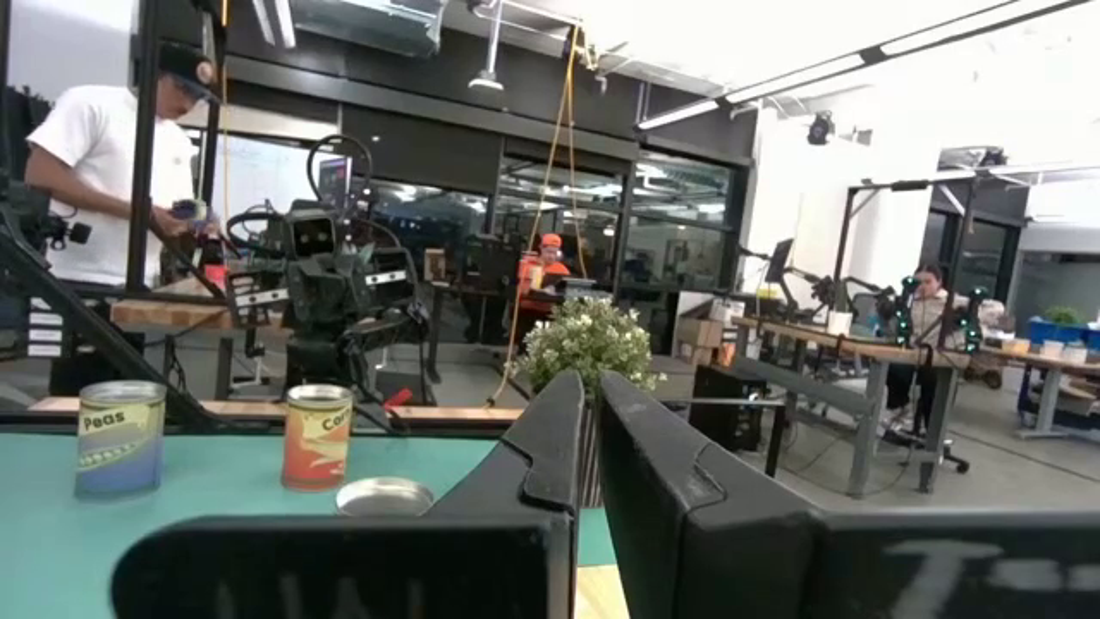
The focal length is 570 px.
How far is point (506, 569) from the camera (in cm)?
3.6
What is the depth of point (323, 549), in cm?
3.5
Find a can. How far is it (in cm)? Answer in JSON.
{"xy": [318, 403], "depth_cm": 48.2}
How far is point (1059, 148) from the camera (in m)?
3.881
